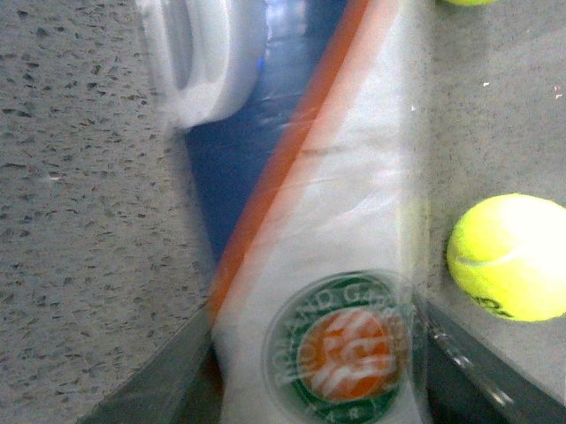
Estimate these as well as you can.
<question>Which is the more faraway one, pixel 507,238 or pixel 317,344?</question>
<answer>Pixel 507,238</answer>
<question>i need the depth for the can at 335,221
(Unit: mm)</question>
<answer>66 mm</answer>
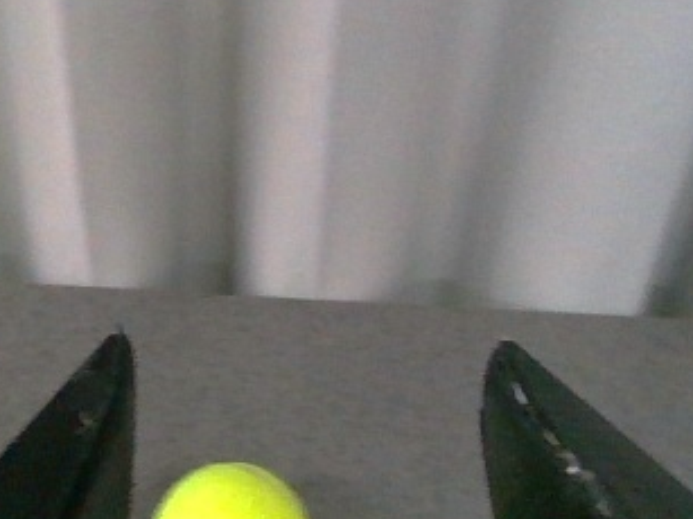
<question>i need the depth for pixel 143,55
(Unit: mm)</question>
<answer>480 mm</answer>
